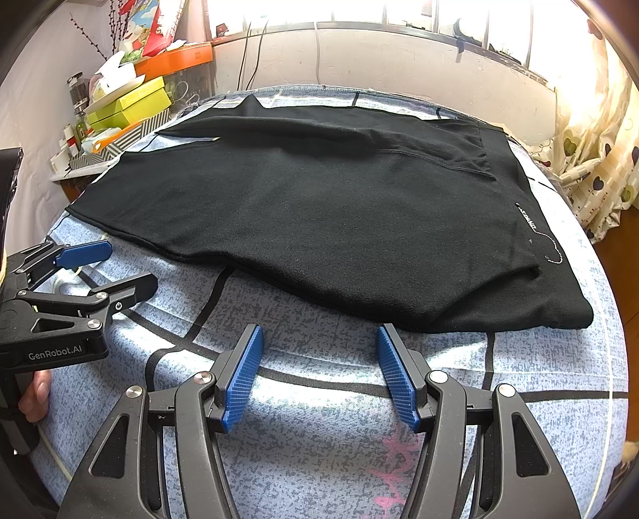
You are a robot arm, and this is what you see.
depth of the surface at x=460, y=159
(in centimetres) about 21.9 centimetres
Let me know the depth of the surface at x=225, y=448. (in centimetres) about 8.4 centimetres
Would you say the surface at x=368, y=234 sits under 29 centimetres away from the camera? yes
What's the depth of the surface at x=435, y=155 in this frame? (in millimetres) about 225 millimetres
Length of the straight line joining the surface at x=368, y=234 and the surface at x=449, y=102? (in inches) about 24.8 inches
